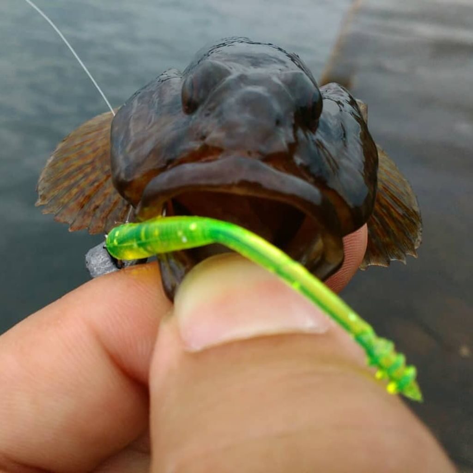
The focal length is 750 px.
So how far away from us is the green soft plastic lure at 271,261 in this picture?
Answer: 86 mm
